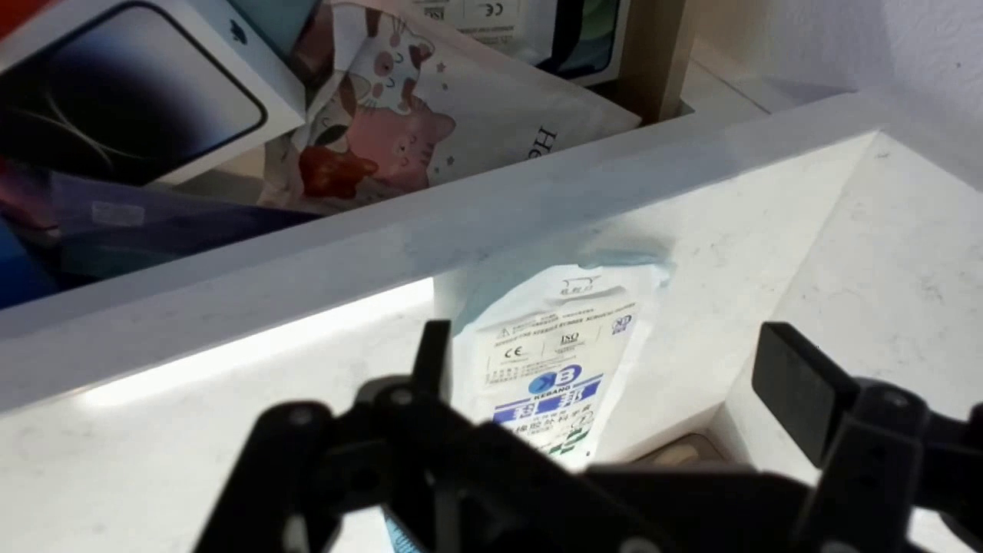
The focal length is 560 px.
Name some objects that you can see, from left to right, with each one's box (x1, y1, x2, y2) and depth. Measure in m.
- white smartphone box: [0, 0, 306, 185]; 0.256 m
- pink cartoon mask packet: [259, 0, 640, 215]; 0.312 m
- white medical mask packet: [451, 263, 670, 471]; 0.314 m
- white smartphone box: [571, 0, 631, 86]; 0.391 m
- brown cardboard box: [592, 0, 696, 124]; 0.366 m

